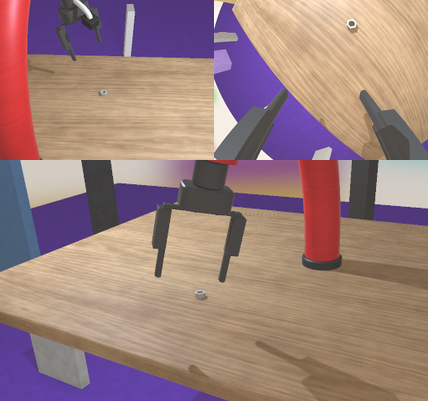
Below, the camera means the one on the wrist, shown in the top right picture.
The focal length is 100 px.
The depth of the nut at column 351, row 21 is 17.0cm.
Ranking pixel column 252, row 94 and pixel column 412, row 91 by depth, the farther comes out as pixel column 252, row 94.
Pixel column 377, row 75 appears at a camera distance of 19.1cm.
